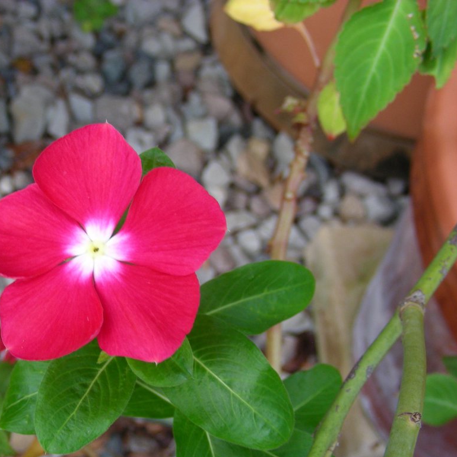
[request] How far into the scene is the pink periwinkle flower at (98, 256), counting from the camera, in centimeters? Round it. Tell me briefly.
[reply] The depth of the pink periwinkle flower at (98, 256) is 19 cm.
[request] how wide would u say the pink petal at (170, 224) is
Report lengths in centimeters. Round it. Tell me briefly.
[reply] The width of the pink petal at (170, 224) is 2 cm.
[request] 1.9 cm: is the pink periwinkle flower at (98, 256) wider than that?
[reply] yes
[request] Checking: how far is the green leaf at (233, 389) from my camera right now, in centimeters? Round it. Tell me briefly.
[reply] Looking through the camera, the green leaf at (233, 389) is about 20 cm away.
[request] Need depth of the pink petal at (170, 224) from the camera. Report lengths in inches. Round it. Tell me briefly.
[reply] From where the picture was taken, the pink petal at (170, 224) is about 7 in away.
